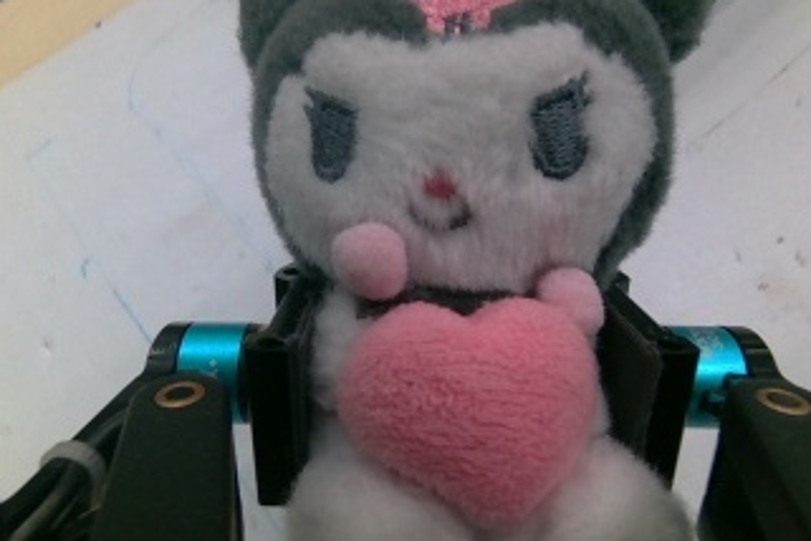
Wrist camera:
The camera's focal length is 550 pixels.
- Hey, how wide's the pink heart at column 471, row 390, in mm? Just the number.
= 25
